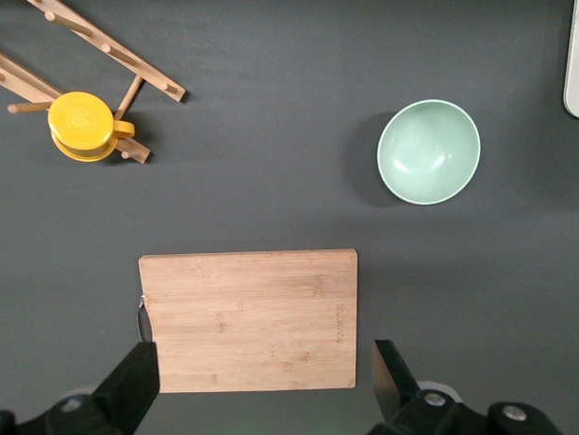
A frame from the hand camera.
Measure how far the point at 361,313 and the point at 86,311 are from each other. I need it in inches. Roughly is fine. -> I'd say 17 in.
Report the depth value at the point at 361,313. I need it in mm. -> Around 590 mm.
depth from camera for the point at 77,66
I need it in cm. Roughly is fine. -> I'd estimate 51 cm.
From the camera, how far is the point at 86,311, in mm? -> Around 589 mm.
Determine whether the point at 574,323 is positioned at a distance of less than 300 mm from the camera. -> no
